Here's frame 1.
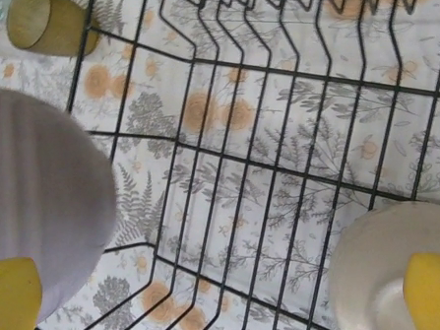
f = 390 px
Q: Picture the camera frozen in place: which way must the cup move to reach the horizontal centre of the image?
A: right
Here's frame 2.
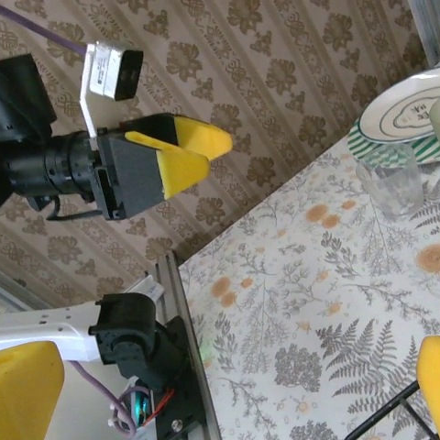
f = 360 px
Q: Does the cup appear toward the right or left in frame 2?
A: right
